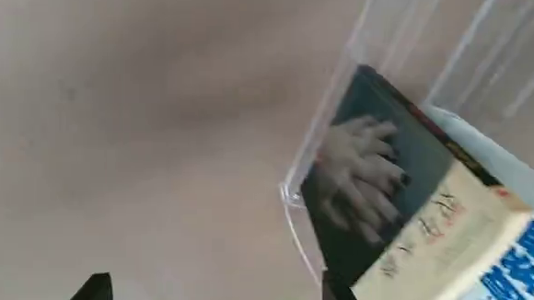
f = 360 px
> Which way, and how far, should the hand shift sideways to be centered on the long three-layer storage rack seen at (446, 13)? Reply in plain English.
0.197 metres right, approximately.
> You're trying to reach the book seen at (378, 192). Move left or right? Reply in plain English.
The answer is right.
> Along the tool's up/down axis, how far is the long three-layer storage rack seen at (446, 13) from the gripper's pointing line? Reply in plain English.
Target offset 0.158 metres up.
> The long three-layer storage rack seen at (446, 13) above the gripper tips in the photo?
Yes.
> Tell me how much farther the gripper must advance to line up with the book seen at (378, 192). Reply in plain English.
It's 0.142 metres.
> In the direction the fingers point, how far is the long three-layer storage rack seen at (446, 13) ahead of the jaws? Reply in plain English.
That'd be 0.189 metres.
